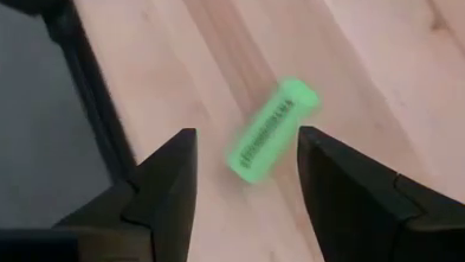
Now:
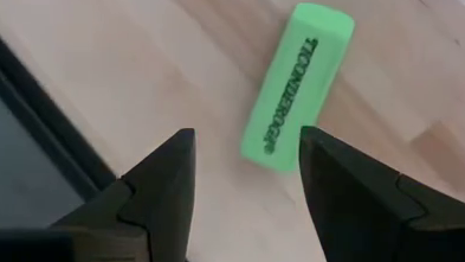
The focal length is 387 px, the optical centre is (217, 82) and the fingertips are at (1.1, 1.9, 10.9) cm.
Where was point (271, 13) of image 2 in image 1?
[269, 78]
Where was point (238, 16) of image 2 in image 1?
[248, 73]
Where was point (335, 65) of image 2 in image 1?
[299, 121]
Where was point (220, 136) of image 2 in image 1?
[213, 148]
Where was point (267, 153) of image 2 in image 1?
[245, 168]
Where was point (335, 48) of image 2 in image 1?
[303, 111]
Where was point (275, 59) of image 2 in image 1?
[263, 106]
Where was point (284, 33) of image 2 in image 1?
[273, 92]
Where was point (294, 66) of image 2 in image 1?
[273, 114]
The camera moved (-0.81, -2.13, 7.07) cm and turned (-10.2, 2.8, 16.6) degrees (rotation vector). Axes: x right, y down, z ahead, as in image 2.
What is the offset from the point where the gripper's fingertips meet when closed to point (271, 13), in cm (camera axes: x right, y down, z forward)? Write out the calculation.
Same point in image 1: (269, 78)
Lens distortion: small
Corrected for the turn = (269, 78) rotated by (10.2, -2.8, -16.6) degrees = (238, -3)
Parallax in x = 238 - 271 = -33 px
Pixels from centre = 238 - 217 = 21 px
Depth = (focal length * move right - pixels from centre * move ahead) / parallax = (387 * (-0.81) - 21 * 7.07) / (-33) = (-313.47 - 148.47) / (-33) = -461.94 / (-33) = 14.0 cm
Right of the camera = (x - centre x) * depth / focal length = (271 - 217) * 14.0 / 387 = 2.0 cm
Down from the camera = (y - centre y) * depth / focal length = (13 - 82) * 14.0 / 387 = -2.5 cm
Offset = (right, down, depth) - fingertips = (2.0, -2.5, 14.0) - (1.1, 1.9, 10.9) = (0.9, -4.4, 3.1) cm
Would the fingertips close on that exact spot? no
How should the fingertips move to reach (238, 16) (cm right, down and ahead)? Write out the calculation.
Same point in image 1: (248, 73)
Lens distortion: small
Corrected for the turn = (248, 73) rotated by (10.2, -2.8, -16.6) degrees = (216, -2)
Parallax in x = 216 - 238 = -22 px
Pixels from centre = 216 - 217 = -1 px
Depth = (focal length * move right - pixels from centre * move ahead) / parallax = (387 * (-0.81) - (-1) * 7.07) / (-22) = (-313.47 - (-7.07)) / (-22) = -306.4 / (-22) = 13.9 cm
Right of the camera = (x - centre x) * depth / focal length = (238 - 217) * 13.9 / 387 = 0.8 cm
Down from the camera = (y - centre y) * depth / focal length = (16 - 82) * 13.9 / 387 = -2.4 cm
Offset = (right, down, depth) - fingertips = (0.8, -2.4, 13.9) - (1.1, 1.9, 10.9) = (-0.3, -4.3, 3.0) cm
Would the fingertips close on that exact spot? no
